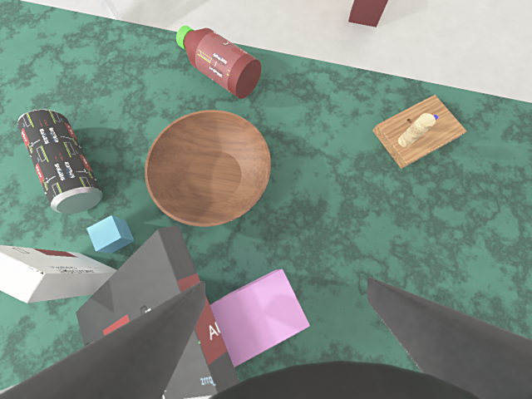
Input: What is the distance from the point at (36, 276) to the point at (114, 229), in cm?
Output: around 9.7 centimeters
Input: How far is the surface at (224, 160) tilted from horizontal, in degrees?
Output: around 0 deg
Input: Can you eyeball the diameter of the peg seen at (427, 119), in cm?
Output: around 1.8 centimeters
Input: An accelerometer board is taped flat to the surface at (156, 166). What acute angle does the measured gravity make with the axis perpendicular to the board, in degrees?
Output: around 56 deg
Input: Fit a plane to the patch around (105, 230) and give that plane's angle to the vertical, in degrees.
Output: around 90 deg
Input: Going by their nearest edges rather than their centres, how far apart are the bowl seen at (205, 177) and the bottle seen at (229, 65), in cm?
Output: around 4.0 centimeters
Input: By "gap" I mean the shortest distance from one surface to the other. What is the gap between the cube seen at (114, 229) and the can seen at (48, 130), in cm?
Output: around 3.6 centimeters
